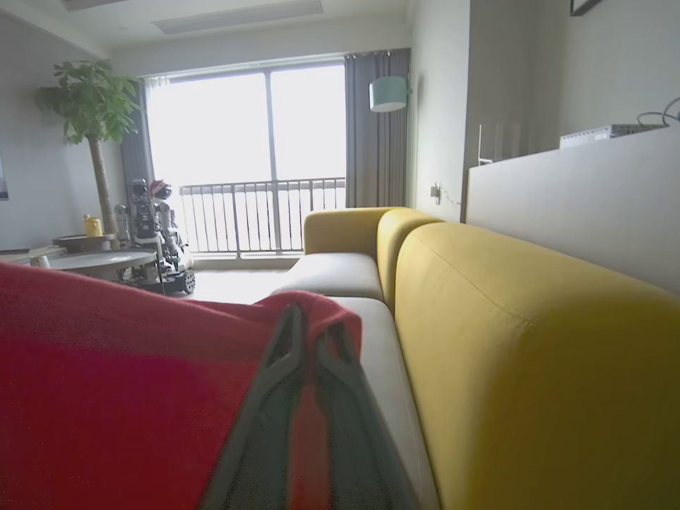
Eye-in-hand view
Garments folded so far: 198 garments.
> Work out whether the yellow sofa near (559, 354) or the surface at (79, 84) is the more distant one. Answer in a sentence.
The farther one is the surface at (79, 84).
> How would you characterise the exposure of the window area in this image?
Overexposed and very bright.
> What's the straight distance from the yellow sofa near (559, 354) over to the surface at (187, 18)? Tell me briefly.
About 3.87 m.
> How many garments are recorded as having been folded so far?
The record states that 198 garments have been folded so far.
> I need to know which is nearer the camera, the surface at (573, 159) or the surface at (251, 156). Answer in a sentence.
Pretty sure it's the surface at (573, 159).
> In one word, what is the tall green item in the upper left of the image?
Plant
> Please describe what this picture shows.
A gripper holds a piece of red fabric beside a sofa in a living room, with a large window, a potted tree and robotic equipment in the background.
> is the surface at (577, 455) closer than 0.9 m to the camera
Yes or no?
yes
